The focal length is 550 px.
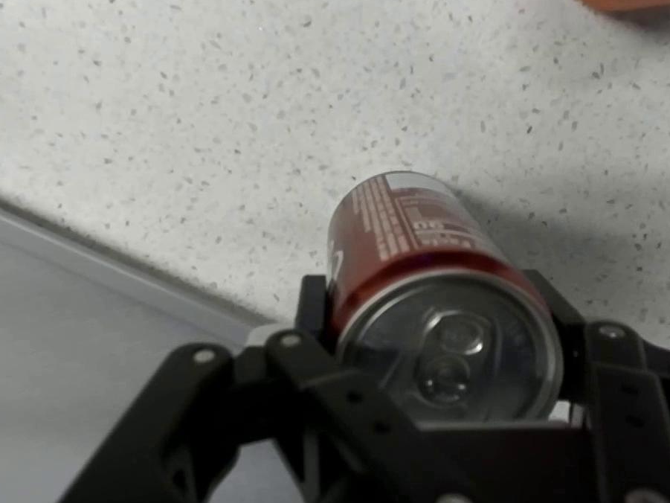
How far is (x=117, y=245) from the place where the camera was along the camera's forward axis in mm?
229

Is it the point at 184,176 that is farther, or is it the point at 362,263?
the point at 184,176

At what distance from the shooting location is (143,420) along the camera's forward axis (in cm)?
9.6

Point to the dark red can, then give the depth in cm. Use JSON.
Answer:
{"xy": [439, 295], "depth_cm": 12.9}

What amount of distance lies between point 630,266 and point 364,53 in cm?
13.8

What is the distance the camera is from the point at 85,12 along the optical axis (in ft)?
0.653

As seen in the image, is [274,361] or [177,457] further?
[274,361]

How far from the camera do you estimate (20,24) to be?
0.201 metres

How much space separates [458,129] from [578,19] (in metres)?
0.055

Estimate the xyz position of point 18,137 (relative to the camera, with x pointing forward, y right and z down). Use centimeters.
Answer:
(21.4, -12.7, -4.6)

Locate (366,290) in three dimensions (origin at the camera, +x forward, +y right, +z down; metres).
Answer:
(0.131, 0.008, 0.009)

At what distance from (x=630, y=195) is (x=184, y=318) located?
186 millimetres

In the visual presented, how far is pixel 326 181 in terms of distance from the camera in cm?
21.8

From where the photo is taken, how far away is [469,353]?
0.133m

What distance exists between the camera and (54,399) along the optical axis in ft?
0.825

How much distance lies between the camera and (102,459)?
0.087 metres

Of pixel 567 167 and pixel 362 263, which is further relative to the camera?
pixel 567 167

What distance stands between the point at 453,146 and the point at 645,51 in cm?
7.4
